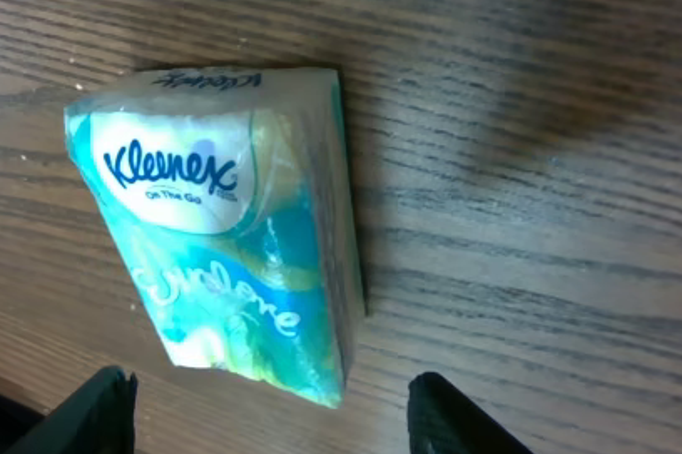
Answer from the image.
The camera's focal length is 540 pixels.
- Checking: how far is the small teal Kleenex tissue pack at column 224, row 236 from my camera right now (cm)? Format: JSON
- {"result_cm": 10.5}
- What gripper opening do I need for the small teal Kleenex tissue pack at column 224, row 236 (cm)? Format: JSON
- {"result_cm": 5.3}
